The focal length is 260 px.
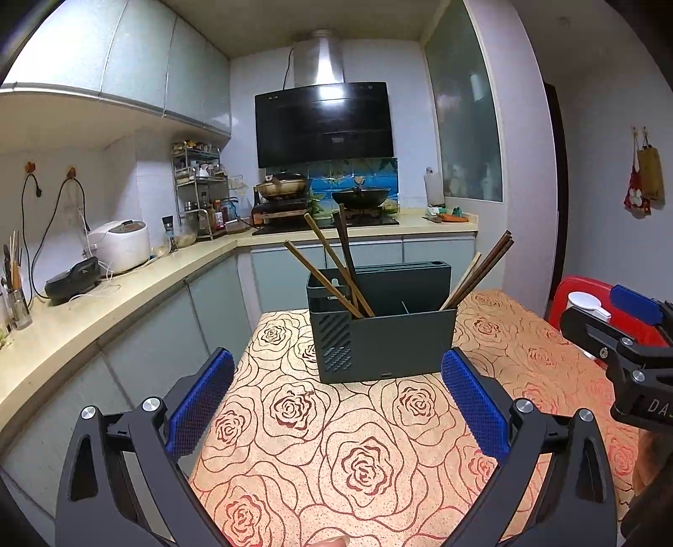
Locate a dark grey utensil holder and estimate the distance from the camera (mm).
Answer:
(381, 333), 347 mm

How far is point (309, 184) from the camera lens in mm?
1401

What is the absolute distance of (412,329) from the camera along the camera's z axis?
34.5cm

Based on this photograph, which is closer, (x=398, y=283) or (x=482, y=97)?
(x=398, y=283)

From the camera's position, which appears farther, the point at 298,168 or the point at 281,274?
the point at 298,168

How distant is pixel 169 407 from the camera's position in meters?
0.063

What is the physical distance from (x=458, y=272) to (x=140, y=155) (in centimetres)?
169.1

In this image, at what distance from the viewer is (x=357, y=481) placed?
0.703 ft

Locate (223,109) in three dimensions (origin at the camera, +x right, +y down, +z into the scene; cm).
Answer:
(-75.8, -114.7, 136.0)

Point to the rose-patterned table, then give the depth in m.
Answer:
(337, 442), 0.271 m

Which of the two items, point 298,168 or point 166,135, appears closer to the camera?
point 166,135

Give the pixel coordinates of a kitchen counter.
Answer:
(105, 302)

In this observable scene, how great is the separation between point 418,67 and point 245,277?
5.940 ft

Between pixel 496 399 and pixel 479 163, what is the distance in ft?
4.180

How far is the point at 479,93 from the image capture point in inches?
31.74

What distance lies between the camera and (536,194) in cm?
79.2

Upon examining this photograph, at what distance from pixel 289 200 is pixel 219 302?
641 millimetres

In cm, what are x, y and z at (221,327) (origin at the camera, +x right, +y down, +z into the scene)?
(-48.6, 20.8, 101.8)

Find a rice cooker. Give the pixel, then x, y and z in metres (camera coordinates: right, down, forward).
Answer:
(122,243), at (-0.827, -0.137, 0.747)

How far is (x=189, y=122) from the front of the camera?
101.6cm

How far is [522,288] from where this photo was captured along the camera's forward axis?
925mm
